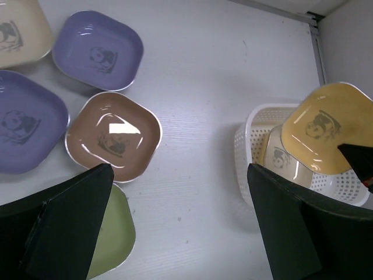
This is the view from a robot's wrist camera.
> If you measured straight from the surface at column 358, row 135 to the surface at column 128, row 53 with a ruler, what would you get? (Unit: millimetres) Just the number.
443
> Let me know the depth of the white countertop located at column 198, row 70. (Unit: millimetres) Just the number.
519
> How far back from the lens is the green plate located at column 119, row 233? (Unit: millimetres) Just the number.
392
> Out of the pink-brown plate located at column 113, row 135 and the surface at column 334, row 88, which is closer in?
surface at column 334, row 88
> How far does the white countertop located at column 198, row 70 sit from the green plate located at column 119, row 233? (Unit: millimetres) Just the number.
375
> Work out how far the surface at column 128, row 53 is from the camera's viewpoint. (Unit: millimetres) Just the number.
457
